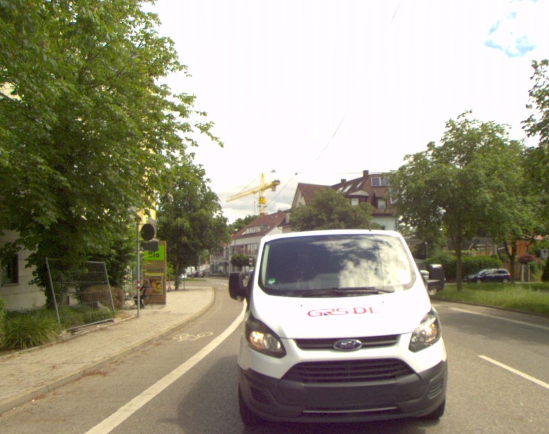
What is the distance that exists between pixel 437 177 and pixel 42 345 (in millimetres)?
16291

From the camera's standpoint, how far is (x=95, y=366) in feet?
26.9

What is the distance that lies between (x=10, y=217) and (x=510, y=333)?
12209 millimetres

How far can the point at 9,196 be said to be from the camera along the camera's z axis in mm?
10975

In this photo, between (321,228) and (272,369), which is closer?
(272,369)

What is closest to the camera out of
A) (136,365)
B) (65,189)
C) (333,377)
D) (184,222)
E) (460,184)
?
(333,377)

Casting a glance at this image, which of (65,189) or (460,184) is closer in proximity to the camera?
(65,189)

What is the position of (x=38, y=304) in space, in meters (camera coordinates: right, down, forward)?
(-7.47, 2.85, 14.77)

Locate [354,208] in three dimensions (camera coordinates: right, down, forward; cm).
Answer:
(751, -67, 4092)

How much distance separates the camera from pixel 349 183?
192 ft

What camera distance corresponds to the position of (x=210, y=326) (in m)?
13.7

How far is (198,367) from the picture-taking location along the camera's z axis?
7.83m

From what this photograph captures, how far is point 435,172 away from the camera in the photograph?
23.1m

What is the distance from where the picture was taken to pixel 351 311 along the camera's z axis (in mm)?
3933

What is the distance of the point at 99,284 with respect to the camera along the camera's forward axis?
1681 cm

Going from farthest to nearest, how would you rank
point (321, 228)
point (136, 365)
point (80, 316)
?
point (321, 228), point (80, 316), point (136, 365)

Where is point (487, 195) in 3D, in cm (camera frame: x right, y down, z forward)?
(932, -91, 1916)

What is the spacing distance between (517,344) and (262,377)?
742 centimetres

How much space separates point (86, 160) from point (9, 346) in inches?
191

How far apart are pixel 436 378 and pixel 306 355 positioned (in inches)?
43.6

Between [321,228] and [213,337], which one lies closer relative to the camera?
[213,337]

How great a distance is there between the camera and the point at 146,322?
14895mm

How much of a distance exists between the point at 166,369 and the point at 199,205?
27.2m
